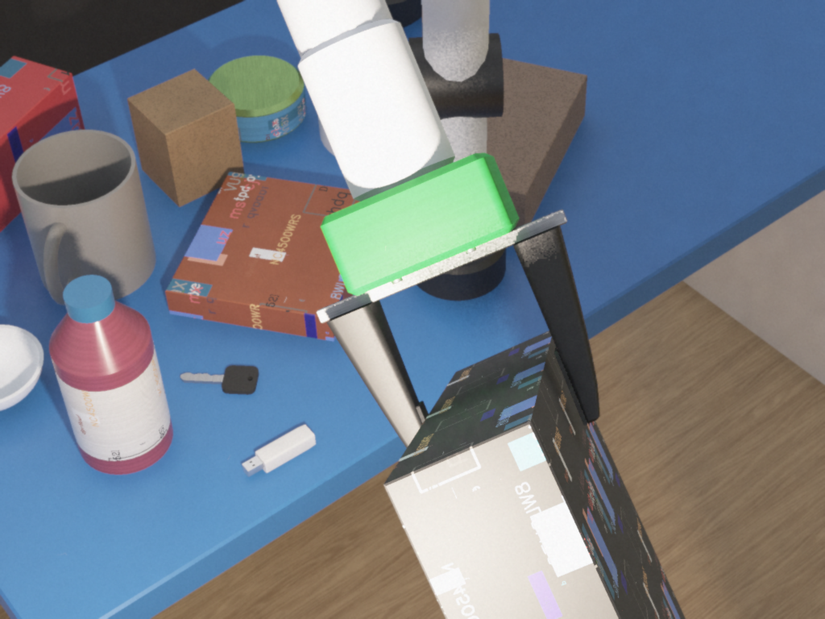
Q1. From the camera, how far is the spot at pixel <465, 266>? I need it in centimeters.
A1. 106 cm

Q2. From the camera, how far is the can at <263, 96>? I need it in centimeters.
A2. 122 cm

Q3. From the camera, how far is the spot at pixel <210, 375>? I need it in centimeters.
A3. 104 cm

